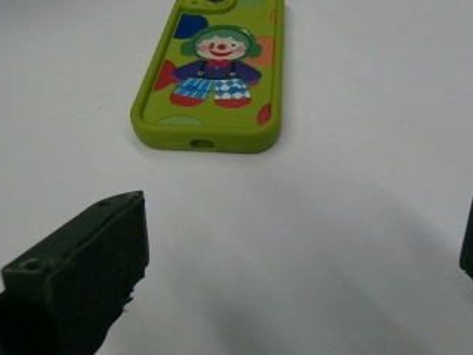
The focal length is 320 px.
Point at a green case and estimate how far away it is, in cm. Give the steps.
Location: (207, 101)
Edge pixels: (146, 72), (281, 77)
Span in pixels = sqrt((281 - 146)^2 + (77 - 72)^2) = 135 px
True span: about 7.4 cm
Distance = focal length * true span / span in pixels = 320 * 7.4 / 135 = 17.5 cm
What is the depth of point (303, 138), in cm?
16.8
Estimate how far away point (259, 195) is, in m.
0.148
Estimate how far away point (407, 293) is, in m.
0.123
